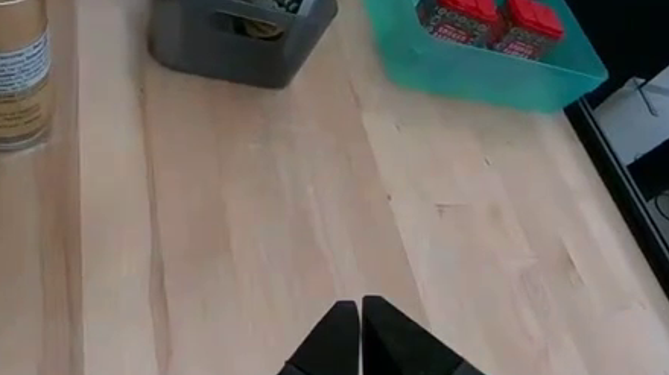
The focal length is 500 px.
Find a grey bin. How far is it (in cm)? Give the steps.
Pixel: (198, 46)
Edges: (153, 5), (320, 37)
Span in the image = √((320 − 153)² + (37 − 5)²) = 170 px
Actual span ≈ 12.6 cm
Depth = focal length × actual span / span in the image = 500 × 12.6 / 170 = 37.1 cm
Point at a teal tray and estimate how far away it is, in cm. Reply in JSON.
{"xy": [446, 69], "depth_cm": 48.5}
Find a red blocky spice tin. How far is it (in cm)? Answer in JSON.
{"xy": [458, 17], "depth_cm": 48.0}
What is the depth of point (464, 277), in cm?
40.5
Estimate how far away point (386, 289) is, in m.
0.370
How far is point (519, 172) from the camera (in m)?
0.503
